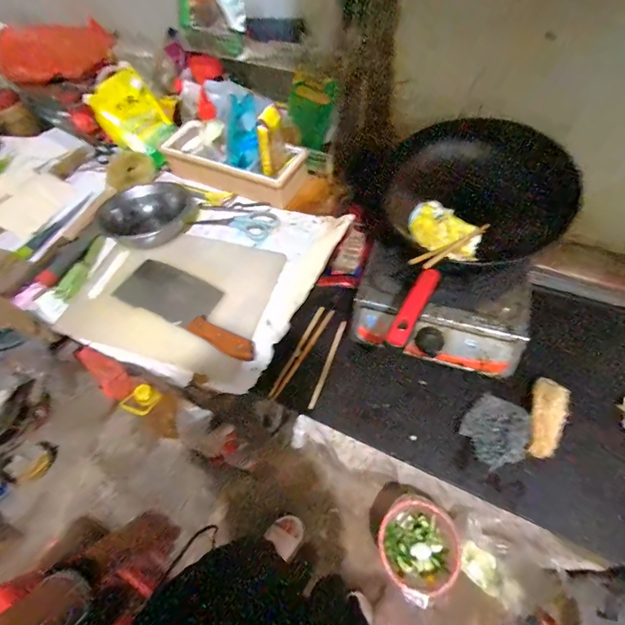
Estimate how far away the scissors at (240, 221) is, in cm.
72.6
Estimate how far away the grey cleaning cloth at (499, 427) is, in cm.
58.7
